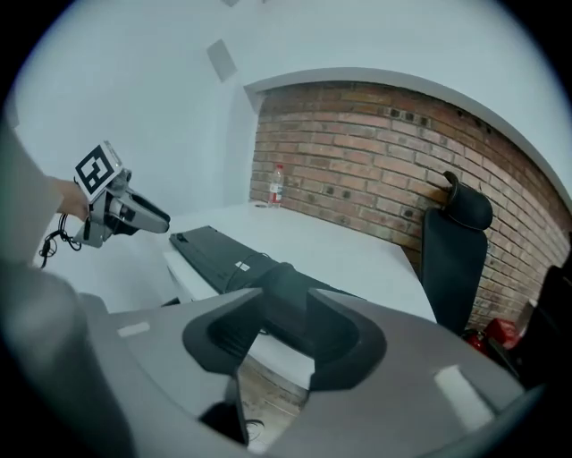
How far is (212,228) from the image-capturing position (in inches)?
13.78

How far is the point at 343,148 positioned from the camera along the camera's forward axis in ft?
1.760

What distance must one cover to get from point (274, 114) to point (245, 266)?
2.687ft

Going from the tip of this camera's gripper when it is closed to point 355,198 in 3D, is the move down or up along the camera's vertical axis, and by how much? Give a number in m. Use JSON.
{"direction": "up", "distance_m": 0.171}

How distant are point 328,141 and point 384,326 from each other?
687 mm

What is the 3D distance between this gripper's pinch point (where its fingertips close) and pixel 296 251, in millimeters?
251

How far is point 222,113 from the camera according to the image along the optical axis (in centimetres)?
54.5

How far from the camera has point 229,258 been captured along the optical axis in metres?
0.240

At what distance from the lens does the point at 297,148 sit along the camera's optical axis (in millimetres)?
640

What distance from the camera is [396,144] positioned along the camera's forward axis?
42.3cm

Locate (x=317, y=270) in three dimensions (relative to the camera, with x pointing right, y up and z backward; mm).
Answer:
(70, -103, -291)

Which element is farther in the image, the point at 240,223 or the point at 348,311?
the point at 240,223

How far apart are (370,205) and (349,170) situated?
0.179 metres

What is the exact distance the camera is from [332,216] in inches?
25.01

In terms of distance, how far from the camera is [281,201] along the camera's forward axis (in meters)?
0.756

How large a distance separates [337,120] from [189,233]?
72.5 centimetres

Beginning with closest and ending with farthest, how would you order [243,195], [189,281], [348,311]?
[348,311] → [189,281] → [243,195]

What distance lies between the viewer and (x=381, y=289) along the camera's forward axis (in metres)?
0.247

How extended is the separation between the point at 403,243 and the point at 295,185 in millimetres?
591

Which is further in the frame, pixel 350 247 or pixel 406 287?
pixel 350 247

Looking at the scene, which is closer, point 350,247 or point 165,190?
point 350,247

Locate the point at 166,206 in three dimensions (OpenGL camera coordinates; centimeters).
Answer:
(-60.4, 9.3, -55.2)

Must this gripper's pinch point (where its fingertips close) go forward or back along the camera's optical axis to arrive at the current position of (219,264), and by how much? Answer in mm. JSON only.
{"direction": "forward", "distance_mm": 116}

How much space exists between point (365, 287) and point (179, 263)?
1.295 ft

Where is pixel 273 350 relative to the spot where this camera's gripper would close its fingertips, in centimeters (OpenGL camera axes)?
(-0.9, -9.9, -2.2)

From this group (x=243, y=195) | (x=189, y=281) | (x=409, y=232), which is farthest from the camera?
(x=243, y=195)

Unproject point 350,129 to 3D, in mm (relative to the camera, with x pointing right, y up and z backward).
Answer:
(286, 423, -497)
